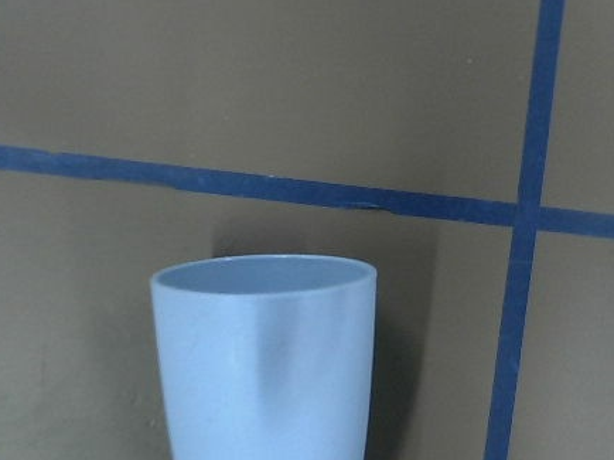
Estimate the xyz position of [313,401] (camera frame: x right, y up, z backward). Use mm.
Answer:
(2, -52, -200)

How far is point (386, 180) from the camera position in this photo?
27.1 centimetres

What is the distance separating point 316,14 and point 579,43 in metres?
0.106

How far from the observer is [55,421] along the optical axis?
0.861 feet

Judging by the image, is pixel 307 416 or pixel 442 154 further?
pixel 442 154

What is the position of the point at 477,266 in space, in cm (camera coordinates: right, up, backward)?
(7.0, -1.5, -27.5)

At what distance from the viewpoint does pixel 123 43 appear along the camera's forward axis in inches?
10.30

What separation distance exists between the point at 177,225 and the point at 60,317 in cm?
6.1

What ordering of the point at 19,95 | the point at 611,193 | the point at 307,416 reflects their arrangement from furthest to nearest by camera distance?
the point at 611,193 > the point at 19,95 > the point at 307,416

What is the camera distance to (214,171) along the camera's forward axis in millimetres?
266

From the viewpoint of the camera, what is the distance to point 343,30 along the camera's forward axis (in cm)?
26.9

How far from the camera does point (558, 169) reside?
10.90 inches

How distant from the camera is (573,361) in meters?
0.279

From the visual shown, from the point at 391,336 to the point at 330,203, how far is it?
0.060m

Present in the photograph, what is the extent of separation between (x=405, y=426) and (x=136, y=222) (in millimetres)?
140

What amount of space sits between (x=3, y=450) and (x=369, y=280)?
17.2 cm

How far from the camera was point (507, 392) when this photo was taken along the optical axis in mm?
278

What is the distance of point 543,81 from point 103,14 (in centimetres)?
17.9

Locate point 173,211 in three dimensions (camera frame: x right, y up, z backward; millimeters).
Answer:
(-54, 7, -265)

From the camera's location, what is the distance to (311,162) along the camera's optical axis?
0.269 m

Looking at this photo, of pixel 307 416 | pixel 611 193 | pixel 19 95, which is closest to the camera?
pixel 307 416

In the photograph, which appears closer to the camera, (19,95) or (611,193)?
(19,95)
